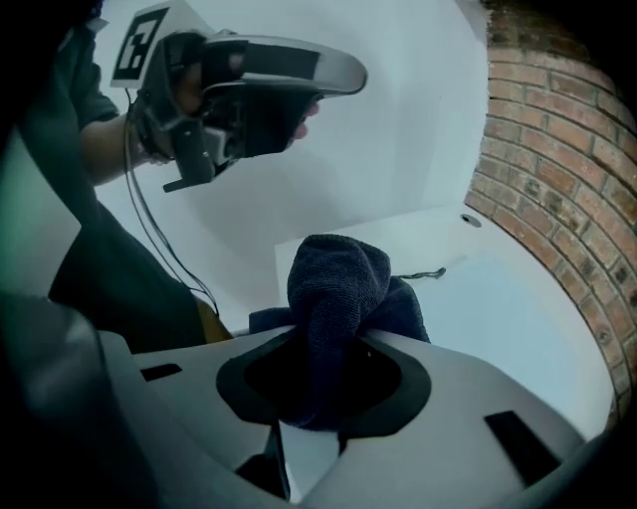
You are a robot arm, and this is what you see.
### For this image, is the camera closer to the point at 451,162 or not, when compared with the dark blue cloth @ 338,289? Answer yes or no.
no

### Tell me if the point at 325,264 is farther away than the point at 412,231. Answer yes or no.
no

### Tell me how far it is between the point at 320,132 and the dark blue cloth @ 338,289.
distance from the point at 320,132 to the dark blue cloth @ 338,289 is roughly 269 millimetres

